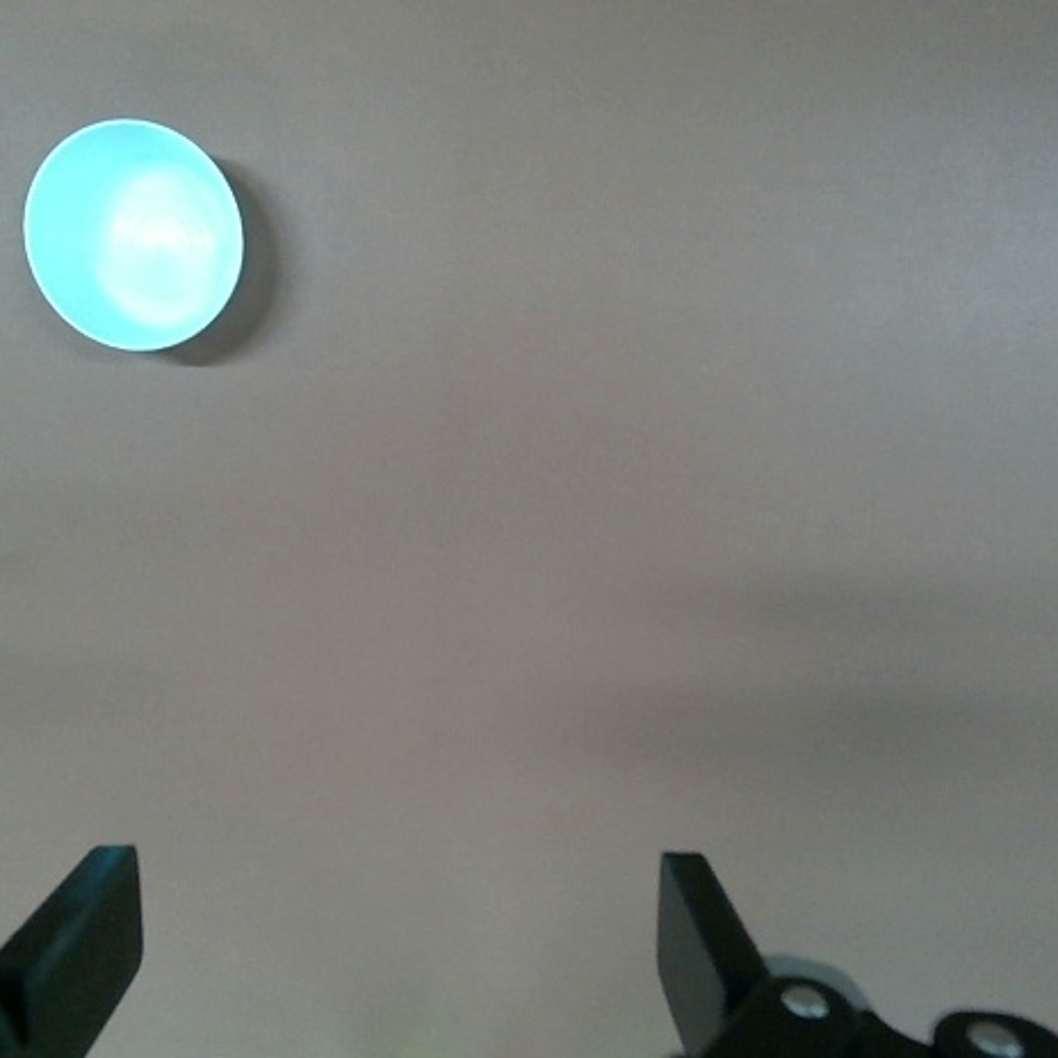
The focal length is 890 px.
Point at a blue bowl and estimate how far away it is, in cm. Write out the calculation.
Position in the image: (133, 238)
Edge pixels: (57, 312), (211, 157)
Span in the image = √((211 - 57)² + (312 - 157)²) = 218 px
True span ≈ 12.3 cm
Distance from the camera = focal length · true span / span in the image = 890 · 12.3 / 218 = 50.2 cm
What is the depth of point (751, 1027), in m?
0.10
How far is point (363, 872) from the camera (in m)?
0.60
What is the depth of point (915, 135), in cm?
49.7
